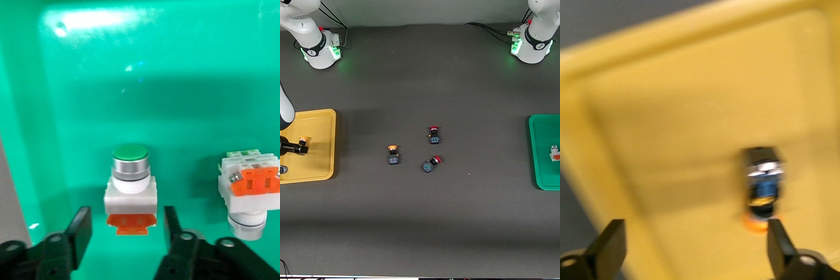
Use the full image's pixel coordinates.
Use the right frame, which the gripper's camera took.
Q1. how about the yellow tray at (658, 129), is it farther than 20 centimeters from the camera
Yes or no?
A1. yes

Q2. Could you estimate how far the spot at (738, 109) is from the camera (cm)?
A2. 24.2 centimeters from the camera.

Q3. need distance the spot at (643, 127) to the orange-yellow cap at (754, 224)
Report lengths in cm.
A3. My estimate is 13.9 centimeters.

